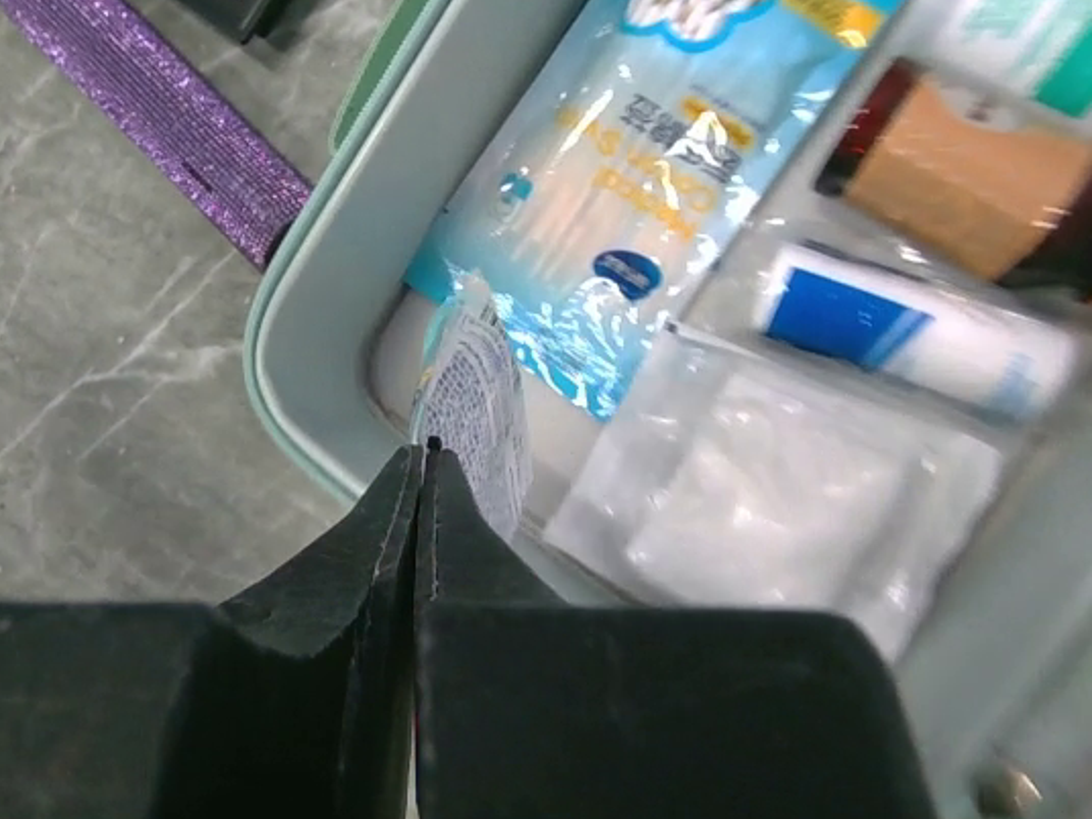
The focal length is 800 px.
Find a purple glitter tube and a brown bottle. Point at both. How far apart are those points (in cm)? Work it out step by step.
Purple glitter tube: pixel (210, 153), depth ≈ 31.3 cm
Brown bottle: pixel (985, 184), depth ≈ 21.4 cm
Offset across the image ≈ 24.1 cm
Depth offset = 31.3 − 21.4 = 9.9 cm
Straight-line distance = √(offset across the image² + depth offset²) = √(24.1² + 9.9²) = 26.1 cm
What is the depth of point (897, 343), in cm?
23.1
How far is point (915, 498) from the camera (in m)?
0.237
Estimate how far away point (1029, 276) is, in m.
0.221
